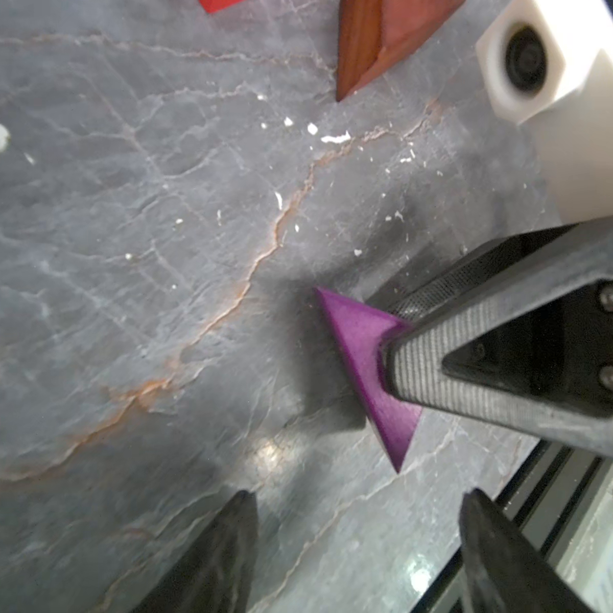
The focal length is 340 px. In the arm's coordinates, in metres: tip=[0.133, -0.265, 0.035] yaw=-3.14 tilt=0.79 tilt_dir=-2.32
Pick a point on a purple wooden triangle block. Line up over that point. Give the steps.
Purple wooden triangle block: pixel (361, 350)
Going straight down, the gripper lands at: (311, 472)
Error right in the picture ≈ -0.001 m
Error up in the picture ≈ 0.040 m
Picture right, in the arm's axes = (cos(yaw), sin(yaw)) = (cos(-3.14), sin(-3.14)) = (-1.000, -0.002)
Picture up, in the arm's axes = (-sin(yaw), cos(yaw)) = (0.002, -1.000)
Move = error right × picture right + error up × picture up = -0.001 × (-1.000, -0.002) + 0.040 × (0.002, -1.000) = (0.001, -0.040) m
New position = tip + move = (0.133, -0.265) + (0.001, -0.040) = (0.134, -0.305) m
Distance to move = √(0.001² + (-0.040)²) = 0.040 m
Lined up before moving (within 0.02 m)? 0.040 ≥ 0.02, so no
